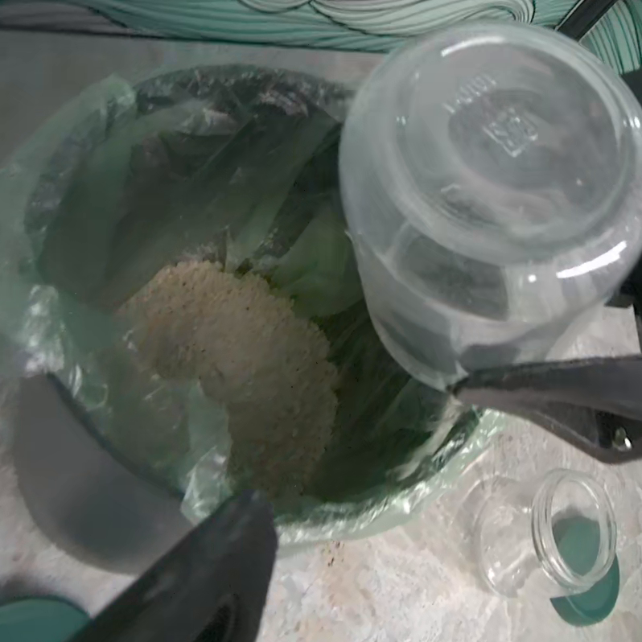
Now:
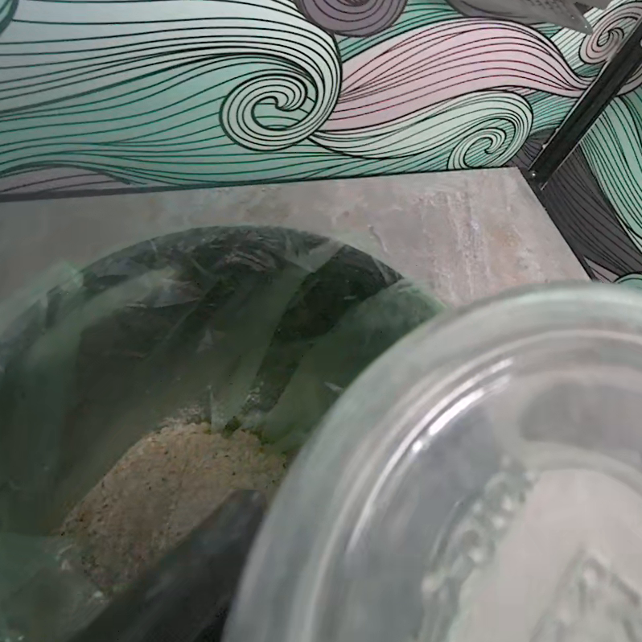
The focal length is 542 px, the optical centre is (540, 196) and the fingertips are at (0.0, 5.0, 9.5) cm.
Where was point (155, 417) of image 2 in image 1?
[177, 248]
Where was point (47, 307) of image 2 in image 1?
[105, 116]
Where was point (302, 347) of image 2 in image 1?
[318, 199]
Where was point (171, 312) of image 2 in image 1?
[210, 142]
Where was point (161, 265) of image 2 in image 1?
[203, 94]
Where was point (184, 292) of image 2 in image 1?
[223, 124]
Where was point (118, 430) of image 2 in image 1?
[153, 250]
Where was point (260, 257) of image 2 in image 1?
[293, 100]
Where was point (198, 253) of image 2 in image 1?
[237, 88]
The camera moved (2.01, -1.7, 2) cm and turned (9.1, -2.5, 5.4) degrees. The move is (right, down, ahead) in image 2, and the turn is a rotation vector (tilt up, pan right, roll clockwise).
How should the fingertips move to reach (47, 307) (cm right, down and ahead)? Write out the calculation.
Match in image 1: (105, 116)
Lens distortion: small
Without the rotation = (105, 116) rotated by (-9.1, 2.5, -5.4) degrees = (143, 242)
Parallax in x = 143 − 47 = 96 px
Pixels from centre = 143 − 540 = -397 px
Depth = (focal length × move right − pixels from centre × move ahead) / parallax = (542 × 2.01 − (-397) × 2) / 96 = (1089.42 − (-794)) / 96 = 1883.42 / 96 = 19.6 cm
Right of the camera ≈ -17.9 cm
Down from the camera ≈ 3.8 cm
From the fingertips = (right, down, depth) − fingertips = (-17.9, 3.8, 19.6) − (0.0, 5.0, 9.5) = (-17.9, -1.2, 10.1) cm
Is that point where the fingertips would close? no
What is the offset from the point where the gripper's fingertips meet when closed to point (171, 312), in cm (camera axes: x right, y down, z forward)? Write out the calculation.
Match in image 1: (210, 142)
Lens distortion: small
Without the rotation = (210, 142) rotated by (-9.1, 2.5, -5.4) degrees = (242, 258)
Parallax in x = 242 − 171 = 71 px
Pixels from centre = 242 − 540 = -298 px
Depth = (focal length × move right − pixels from centre × move ahead) / parallax = (542 × 2.01 − (-298) × 2) / 71 = (1089.42 − (-596)) / 71 = 1685.42 / 71 = 23.7 cm
Right of the camera ≈ -16.1 cm
Down from the camera ≈ 4.8 cm
From the fingertips = (right, down, depth) − fingertips = (-16.1, 4.8, 23.7) − (0.0, 5.0, 9.5) = (-16.1, -0.2, 14.2) cm
Is that point where the fingertips would close? no
